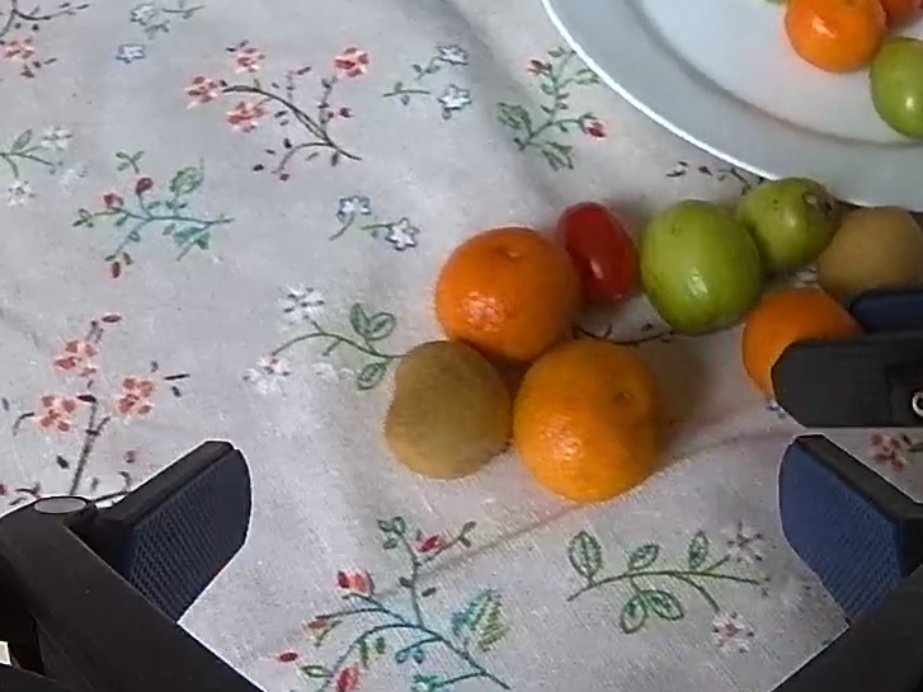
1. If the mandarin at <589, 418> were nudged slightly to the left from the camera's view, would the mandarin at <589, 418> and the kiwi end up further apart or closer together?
Closer together
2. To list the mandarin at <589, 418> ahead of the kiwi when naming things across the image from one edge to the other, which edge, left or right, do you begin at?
Right
